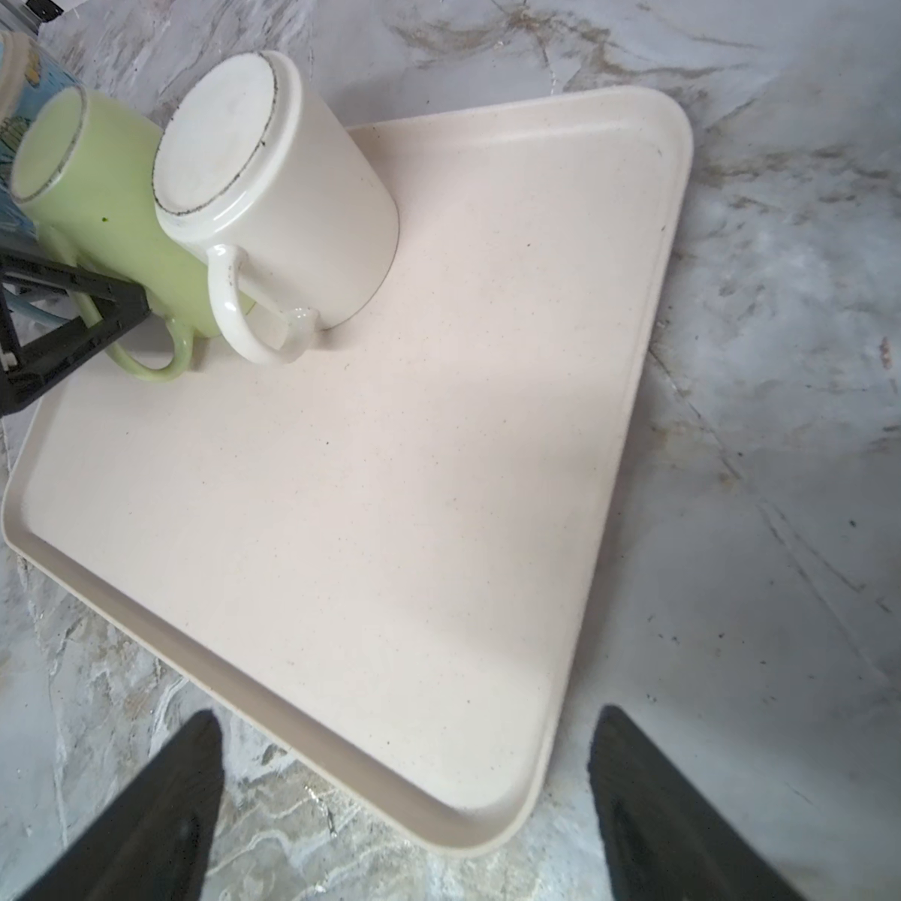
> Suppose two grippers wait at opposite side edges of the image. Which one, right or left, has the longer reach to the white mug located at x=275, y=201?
right
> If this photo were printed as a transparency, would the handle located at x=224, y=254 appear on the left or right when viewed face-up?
left
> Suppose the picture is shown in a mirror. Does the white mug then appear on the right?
yes
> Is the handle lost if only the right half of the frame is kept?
yes
